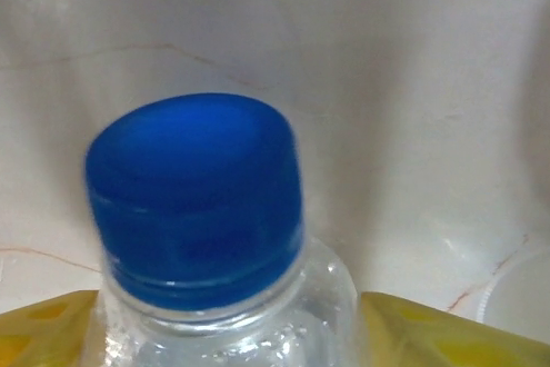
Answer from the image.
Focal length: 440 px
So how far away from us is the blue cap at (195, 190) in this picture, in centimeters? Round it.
8 centimeters.

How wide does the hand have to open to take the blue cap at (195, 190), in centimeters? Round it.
4 centimeters.

